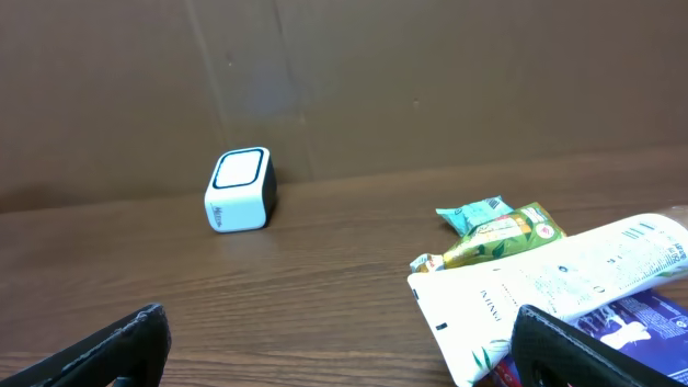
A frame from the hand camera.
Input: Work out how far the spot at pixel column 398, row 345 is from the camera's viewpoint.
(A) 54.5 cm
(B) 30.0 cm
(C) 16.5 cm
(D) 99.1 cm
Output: (B)
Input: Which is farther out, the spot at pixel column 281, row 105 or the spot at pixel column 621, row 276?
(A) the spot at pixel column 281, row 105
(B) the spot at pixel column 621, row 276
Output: (A)
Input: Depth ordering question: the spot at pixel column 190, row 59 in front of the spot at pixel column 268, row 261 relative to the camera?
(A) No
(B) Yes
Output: (A)
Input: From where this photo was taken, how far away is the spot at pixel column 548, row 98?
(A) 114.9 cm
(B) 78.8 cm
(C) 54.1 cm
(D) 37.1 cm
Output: (C)
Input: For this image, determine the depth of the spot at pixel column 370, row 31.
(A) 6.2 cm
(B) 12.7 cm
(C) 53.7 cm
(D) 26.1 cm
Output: (C)
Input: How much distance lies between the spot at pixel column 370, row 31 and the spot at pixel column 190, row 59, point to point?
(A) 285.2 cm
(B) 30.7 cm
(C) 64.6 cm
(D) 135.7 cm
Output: (B)
